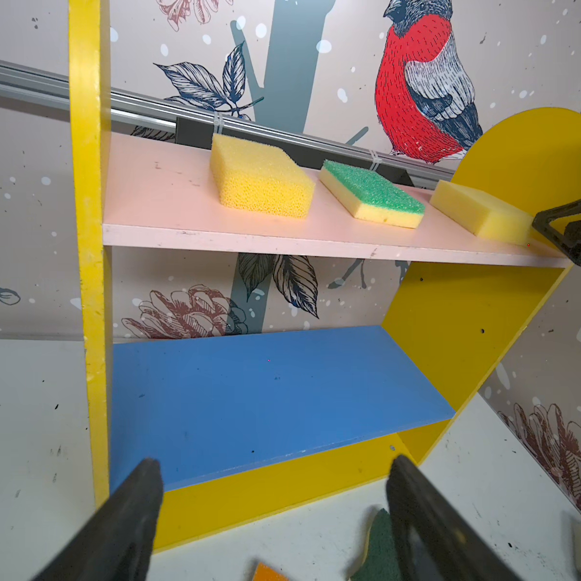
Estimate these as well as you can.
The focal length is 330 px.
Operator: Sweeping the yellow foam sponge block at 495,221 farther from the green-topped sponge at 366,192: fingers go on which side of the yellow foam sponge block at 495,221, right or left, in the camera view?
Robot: Left.
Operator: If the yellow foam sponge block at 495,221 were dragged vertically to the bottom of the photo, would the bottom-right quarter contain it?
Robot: Yes.
